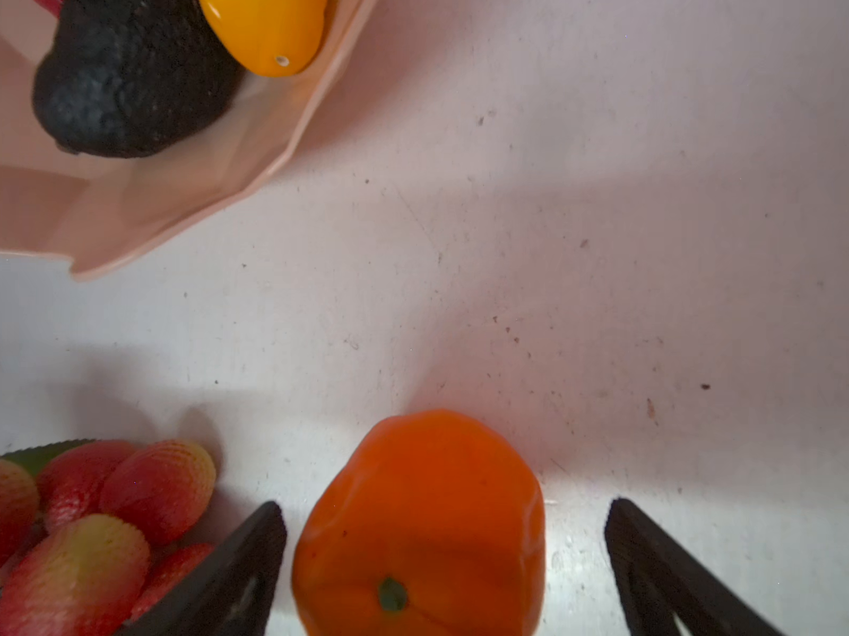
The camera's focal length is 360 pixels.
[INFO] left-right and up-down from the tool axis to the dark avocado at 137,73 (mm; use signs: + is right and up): -114, 104
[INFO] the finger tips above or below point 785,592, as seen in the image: above
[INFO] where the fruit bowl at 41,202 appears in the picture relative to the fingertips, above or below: above
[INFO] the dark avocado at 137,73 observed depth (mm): 135
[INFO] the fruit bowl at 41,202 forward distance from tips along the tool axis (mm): 88
